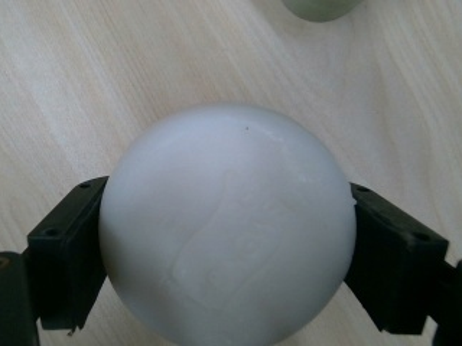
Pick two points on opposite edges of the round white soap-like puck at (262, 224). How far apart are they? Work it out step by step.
Actual size ≈ 6.1 cm
Endpoints: (100, 224), (354, 224)
Apparent size = 354 - 100 = 254 px
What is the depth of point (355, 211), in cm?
8.1
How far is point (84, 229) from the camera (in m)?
0.073
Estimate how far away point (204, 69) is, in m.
0.149
